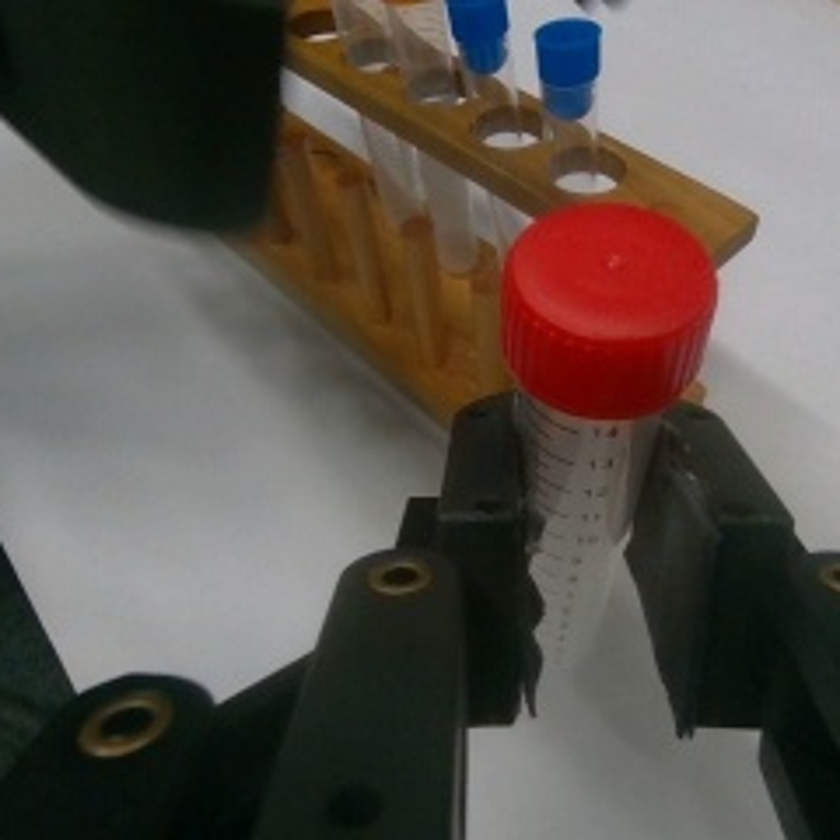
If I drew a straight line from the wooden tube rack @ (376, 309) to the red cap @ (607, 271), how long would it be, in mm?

roughly 211 mm

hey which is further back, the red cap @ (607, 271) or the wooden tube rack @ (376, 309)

the wooden tube rack

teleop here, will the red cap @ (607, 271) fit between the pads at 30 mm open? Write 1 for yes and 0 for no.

1

